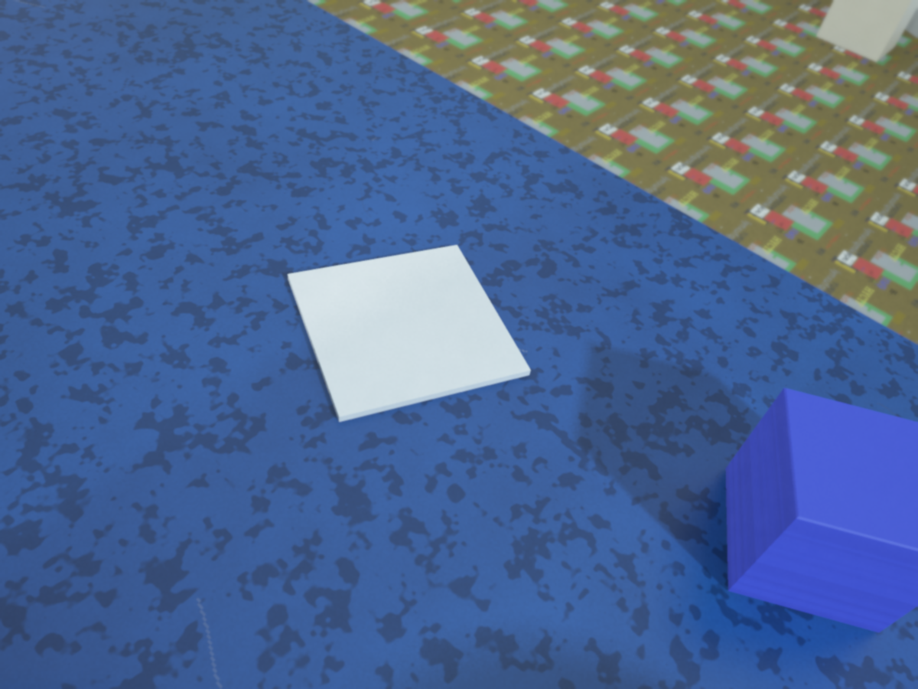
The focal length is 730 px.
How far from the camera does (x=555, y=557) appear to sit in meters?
0.173

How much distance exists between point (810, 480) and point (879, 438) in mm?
24

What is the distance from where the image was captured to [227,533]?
0.548 feet

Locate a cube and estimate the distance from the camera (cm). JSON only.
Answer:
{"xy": [826, 511], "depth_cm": 14.8}

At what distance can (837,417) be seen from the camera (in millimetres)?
166

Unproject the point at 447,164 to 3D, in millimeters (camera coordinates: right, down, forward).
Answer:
(-4, -68, 276)

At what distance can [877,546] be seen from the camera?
0.483 ft

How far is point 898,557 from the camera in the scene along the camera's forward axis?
14.8 cm

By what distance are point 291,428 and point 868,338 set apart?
0.186 meters

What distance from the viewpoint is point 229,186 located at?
0.825 feet

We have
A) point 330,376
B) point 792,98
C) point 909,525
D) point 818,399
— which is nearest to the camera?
point 909,525

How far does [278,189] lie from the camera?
25.3 centimetres

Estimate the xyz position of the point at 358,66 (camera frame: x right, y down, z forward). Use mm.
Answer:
(-44, -121, 318)

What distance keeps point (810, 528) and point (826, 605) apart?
32mm

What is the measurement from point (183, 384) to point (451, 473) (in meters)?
0.075

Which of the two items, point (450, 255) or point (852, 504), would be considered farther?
point (450, 255)

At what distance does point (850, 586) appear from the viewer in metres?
0.160
